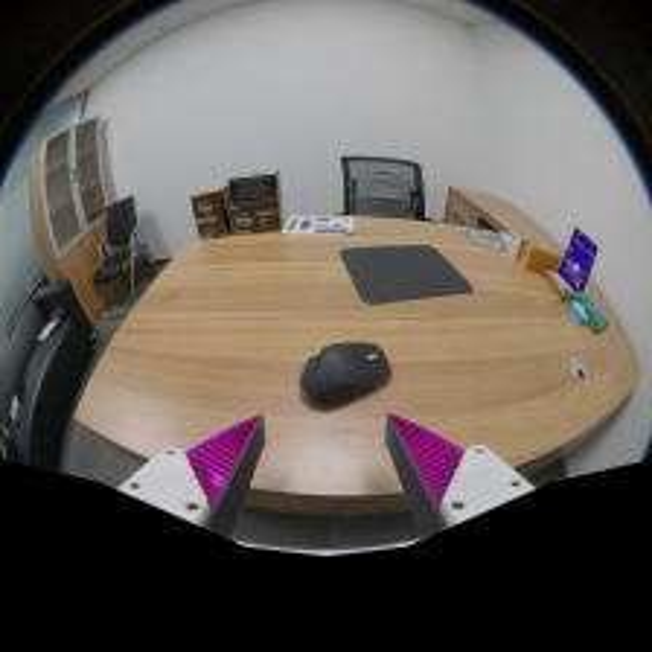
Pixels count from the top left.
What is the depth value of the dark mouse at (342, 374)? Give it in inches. 11.3 inches
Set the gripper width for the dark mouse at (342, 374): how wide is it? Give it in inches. 2.8 inches
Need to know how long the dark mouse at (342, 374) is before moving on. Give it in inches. 4.5 inches
